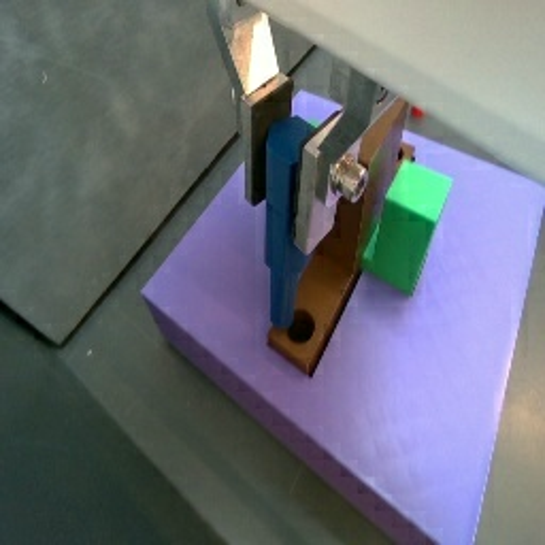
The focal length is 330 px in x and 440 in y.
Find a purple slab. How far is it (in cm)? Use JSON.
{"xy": [401, 411], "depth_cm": 19.1}
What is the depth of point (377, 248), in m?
0.218
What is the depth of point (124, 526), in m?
0.161
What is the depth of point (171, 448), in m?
0.245
